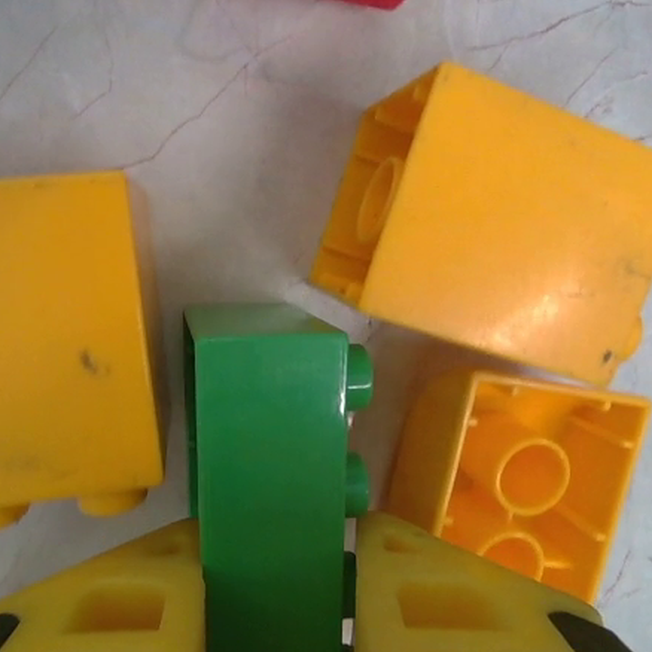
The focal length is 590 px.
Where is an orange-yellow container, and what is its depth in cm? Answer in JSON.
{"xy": [503, 227], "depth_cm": 7.3}
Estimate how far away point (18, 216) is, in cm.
6.4
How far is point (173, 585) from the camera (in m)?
0.069
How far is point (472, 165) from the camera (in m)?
0.071
